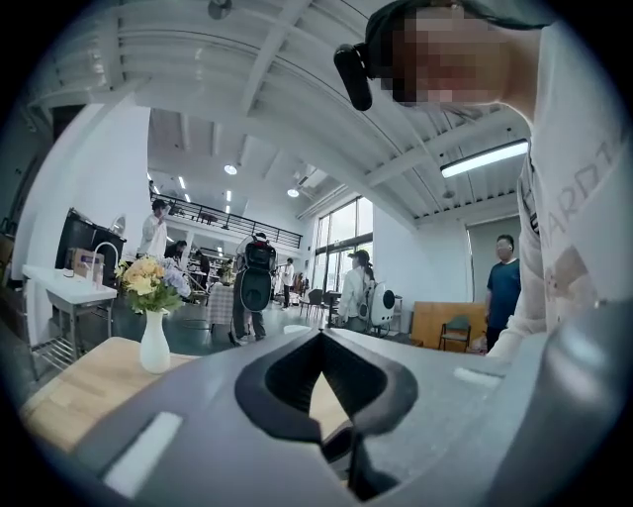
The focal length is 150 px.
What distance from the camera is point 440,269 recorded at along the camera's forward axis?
2.55 metres

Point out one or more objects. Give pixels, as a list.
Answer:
- filled vase (153, 342)

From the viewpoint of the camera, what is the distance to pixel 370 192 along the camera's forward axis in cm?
215.2

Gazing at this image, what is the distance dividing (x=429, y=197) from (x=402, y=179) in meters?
0.79

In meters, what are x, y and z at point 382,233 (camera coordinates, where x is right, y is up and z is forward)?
(1.773, 0.589, 3.890)

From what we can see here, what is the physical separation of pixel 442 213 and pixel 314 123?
118.74 inches

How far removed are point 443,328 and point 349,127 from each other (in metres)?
3.53

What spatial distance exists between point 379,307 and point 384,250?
2807 mm

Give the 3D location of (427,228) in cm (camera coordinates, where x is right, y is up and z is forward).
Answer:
(248.4, 59.6, 290.4)

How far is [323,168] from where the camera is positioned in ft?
5.96

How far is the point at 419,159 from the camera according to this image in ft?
4.75

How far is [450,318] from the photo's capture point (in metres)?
2.11

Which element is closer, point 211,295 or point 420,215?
point 211,295

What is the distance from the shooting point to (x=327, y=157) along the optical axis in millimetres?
1695

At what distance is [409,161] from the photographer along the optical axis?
1.53m

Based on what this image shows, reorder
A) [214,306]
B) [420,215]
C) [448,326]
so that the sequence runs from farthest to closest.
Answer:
1. [420,215]
2. [448,326]
3. [214,306]

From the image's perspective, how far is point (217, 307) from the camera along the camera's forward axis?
164.1 centimetres

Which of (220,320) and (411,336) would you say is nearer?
(220,320)
